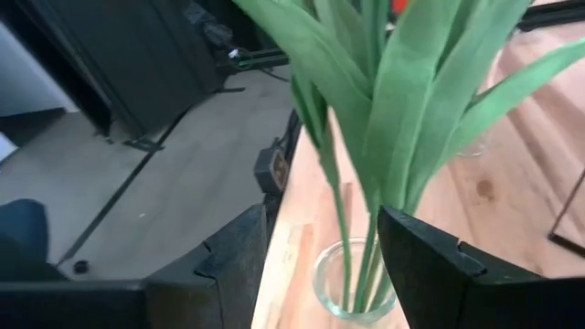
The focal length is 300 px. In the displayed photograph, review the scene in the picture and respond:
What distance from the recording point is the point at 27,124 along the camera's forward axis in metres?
3.185

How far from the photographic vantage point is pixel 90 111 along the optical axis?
2.368 metres

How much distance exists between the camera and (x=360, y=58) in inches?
5.21

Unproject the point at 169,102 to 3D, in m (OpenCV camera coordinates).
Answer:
(-1.040, -0.497, 2.377)

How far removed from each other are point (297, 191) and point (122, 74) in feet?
7.011

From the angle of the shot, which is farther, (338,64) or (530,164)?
(530,164)

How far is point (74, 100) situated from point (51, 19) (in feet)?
2.579

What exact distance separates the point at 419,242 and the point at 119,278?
5.494ft

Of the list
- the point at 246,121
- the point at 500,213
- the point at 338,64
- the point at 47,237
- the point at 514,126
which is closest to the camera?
the point at 338,64

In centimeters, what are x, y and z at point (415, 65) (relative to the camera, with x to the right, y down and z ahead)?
(4.6, -3.9, 11.5)

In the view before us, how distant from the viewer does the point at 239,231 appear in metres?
0.080

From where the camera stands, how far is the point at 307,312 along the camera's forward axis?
0.932 ft

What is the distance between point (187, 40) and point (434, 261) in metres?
2.644

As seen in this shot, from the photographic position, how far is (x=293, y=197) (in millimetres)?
403

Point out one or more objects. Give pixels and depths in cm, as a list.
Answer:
- green stems (384,137): 12.9 cm

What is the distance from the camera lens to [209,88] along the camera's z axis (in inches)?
103.46

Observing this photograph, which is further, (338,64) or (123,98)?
(123,98)

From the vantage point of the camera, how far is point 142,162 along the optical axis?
6.935ft
